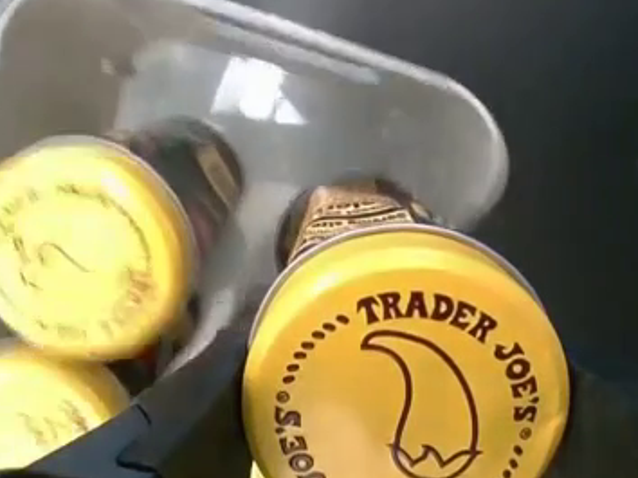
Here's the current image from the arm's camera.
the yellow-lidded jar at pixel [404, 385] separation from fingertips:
30 mm.
